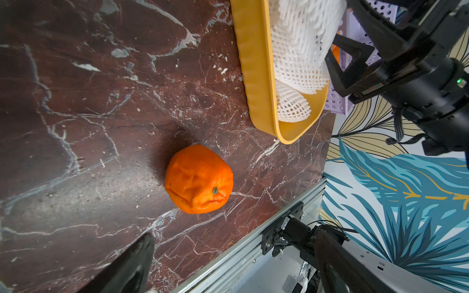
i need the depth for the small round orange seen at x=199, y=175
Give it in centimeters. Around 16.7 centimeters
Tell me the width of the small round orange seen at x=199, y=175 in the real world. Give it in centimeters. Around 7.5 centimeters
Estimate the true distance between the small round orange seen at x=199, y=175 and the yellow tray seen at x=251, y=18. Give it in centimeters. Around 16.8 centimeters
